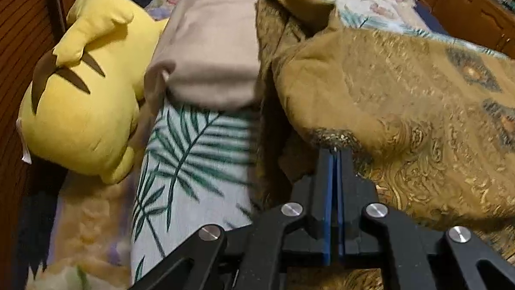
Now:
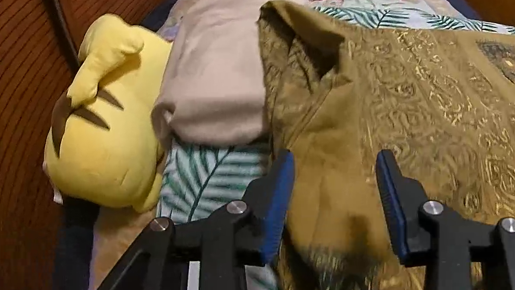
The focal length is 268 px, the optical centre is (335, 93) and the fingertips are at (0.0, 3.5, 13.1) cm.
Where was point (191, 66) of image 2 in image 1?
[189, 36]
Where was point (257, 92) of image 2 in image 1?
[252, 64]
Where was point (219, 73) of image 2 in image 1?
[217, 44]
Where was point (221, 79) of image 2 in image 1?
[218, 49]
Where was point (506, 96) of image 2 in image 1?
[464, 94]
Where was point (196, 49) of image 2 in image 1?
[194, 22]
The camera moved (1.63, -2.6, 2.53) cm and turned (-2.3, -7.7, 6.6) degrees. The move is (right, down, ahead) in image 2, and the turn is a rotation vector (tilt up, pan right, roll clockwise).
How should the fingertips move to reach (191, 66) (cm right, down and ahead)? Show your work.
Same point in image 1: (189, 36)
Lens distortion: too large to triangulate
Depth by eye ≈ 21.8 cm
Right of the camera ≈ -13.2 cm
Down from the camera ≈ -2.4 cm
From the fingertips = (right, down, depth) - fingertips = (-13.2, -2.4, 21.8) - (0.0, 3.5, 13.1) = (-13.2, -5.9, 8.7) cm
Between the fingers? no
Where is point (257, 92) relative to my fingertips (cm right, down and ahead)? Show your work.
Same point in image 1: (252, 64)
Lens distortion: small
With the camera's turn undone = (252, 64) rotated by (2.3, 7.7, -6.6) degrees = (286, 62)
Shift in y = 62 - 92 = -30 px
Pixels from centre = 62 - 93 = -31 px
Depth = (focal length * move down - pixels from centre * move ahead) / shift = (268 * (-2.6) - (-31) * 2.53) / (-30) = (-696.8 - (-78.43)) / (-30) = -618.37 / (-30) = 20.6 cm
Right of the camera ≈ -6.2 cm
Down from the camera ≈ 0.0 cm
From the fingertips = (right, down, depth) - fingertips = (-6.2, 0.0, 20.6) - (0.0, 3.5, 13.1) = (-6.2, -3.5, 7.5) cm
Between the fingers? no
